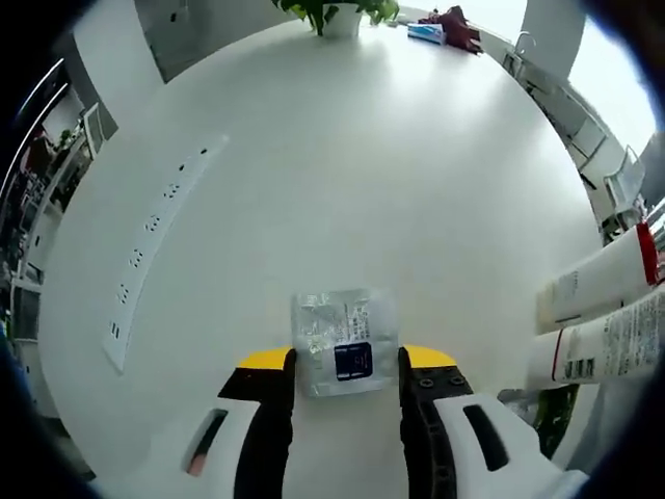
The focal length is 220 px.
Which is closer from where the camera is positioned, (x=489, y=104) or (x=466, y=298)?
(x=466, y=298)

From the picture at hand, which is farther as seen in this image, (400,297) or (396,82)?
(396,82)

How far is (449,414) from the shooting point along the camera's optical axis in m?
0.048

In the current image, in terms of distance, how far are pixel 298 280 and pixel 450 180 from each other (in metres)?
0.160

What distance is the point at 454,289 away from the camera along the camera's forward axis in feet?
0.461

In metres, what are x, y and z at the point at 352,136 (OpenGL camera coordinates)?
(0.016, 0.115, -0.203)

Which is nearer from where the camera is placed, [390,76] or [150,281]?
[150,281]

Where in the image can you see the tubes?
(603, 312)

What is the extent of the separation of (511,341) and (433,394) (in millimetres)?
120

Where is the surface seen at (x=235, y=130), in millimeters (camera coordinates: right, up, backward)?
(-125, 146, -222)

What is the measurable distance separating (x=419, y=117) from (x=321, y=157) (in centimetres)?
13.9

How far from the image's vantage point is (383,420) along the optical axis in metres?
0.108

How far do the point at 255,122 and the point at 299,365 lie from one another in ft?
0.860

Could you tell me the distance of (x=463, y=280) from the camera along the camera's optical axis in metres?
0.143

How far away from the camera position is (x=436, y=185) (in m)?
0.176

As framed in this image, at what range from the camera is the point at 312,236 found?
0.525 ft

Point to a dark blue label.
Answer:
(354, 362)

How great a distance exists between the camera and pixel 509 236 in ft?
0.508

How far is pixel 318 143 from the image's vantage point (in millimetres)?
200
